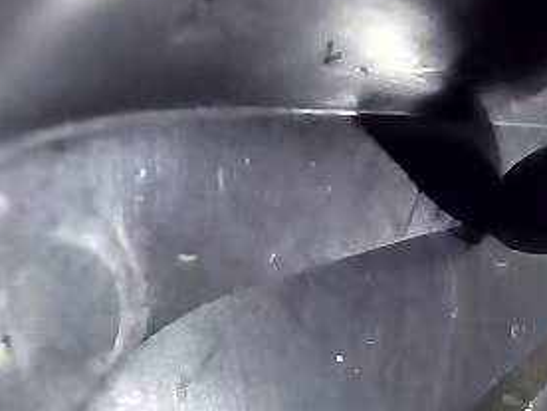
The camera sees the surface at x=536, y=151 at a depth of four inches.
The estimated depth of the surface at x=205, y=245 from the camera is three inches.
The camera is separated from the surface at x=213, y=374 by three inches.
Looking through the camera, the surface at x=145, y=320 is about three inches away.
Measured point to point, the surface at x=167, y=149 and the surface at x=213, y=374 are one inch apart.
